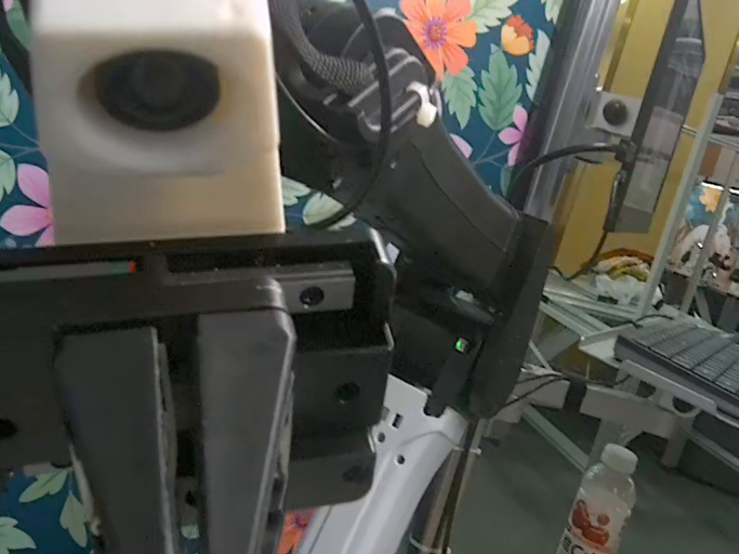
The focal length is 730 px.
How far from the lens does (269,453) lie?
0.143m

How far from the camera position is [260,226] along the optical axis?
177 mm

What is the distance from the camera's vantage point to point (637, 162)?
0.612m

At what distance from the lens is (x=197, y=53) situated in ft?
0.372

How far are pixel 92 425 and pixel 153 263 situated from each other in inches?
1.54

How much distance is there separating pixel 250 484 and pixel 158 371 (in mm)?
29

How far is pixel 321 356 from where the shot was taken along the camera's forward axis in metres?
0.184

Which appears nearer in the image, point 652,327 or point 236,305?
point 236,305

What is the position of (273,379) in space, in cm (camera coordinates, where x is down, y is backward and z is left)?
(2.0, -15.0, 2.1)

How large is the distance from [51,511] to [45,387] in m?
0.642

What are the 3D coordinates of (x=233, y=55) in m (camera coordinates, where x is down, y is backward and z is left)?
(-0.033, -0.115, 0.022)

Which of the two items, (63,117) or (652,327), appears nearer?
(63,117)

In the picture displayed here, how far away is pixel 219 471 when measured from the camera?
13.9cm

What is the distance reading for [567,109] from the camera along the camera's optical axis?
753 mm

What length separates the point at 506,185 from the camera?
783 mm

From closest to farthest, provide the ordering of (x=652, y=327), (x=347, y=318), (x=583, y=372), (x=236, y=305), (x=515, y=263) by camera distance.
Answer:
(x=236, y=305), (x=347, y=318), (x=515, y=263), (x=652, y=327), (x=583, y=372)

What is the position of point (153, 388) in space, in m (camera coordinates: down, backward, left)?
(0.021, -0.144, 0.044)

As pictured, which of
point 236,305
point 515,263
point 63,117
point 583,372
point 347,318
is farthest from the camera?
point 583,372

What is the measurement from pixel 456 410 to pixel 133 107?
0.374 meters

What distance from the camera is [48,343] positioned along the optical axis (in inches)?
6.06

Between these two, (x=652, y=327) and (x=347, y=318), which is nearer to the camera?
(x=347, y=318)

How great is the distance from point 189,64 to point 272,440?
6.9 cm
